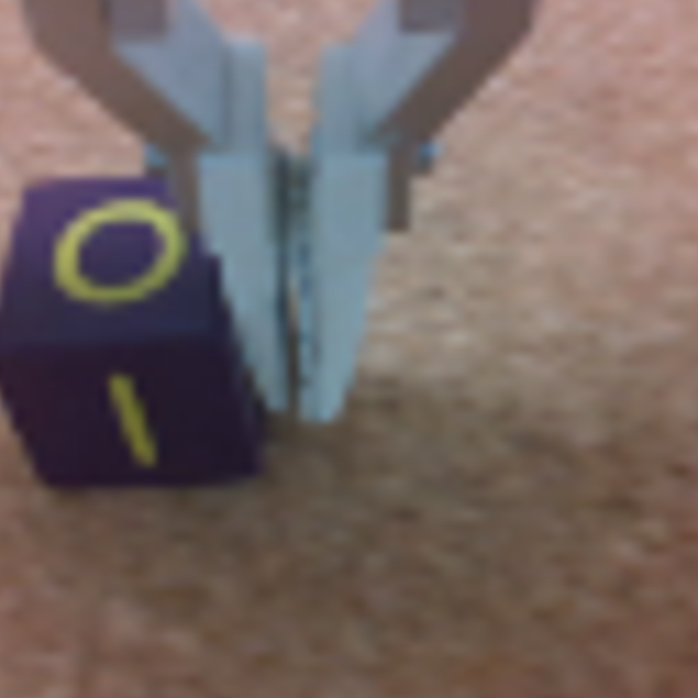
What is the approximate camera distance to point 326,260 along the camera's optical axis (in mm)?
160

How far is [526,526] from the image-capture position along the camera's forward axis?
0.566 feet

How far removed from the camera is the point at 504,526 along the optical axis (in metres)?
0.173

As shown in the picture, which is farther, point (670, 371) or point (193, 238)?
point (670, 371)

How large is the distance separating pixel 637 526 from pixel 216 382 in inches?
2.59

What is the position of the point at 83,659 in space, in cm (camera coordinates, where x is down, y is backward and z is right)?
(4.3, -16.3, -3.7)

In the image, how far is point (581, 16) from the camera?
26.1cm

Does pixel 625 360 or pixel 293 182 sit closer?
pixel 293 182

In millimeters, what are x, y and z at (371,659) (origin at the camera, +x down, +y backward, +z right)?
(43, -160, 3)

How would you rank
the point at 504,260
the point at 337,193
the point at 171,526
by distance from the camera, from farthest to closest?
the point at 504,260 > the point at 171,526 > the point at 337,193

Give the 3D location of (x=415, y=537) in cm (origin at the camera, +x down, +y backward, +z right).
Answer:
(2.8, -17.3, 1.0)

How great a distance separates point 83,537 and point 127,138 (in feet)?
0.313

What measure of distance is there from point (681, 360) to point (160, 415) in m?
0.085

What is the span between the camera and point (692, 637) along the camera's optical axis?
0.524 ft

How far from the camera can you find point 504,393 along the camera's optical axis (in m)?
0.190

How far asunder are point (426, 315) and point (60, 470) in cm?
6.7

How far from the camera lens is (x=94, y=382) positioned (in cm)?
16.6

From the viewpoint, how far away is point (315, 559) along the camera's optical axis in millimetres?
171

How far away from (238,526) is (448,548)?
32 millimetres

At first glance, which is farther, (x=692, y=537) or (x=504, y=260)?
(x=504, y=260)

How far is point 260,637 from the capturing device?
164 mm

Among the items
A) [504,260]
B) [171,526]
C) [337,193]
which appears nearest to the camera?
[337,193]

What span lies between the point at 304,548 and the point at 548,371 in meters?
0.051
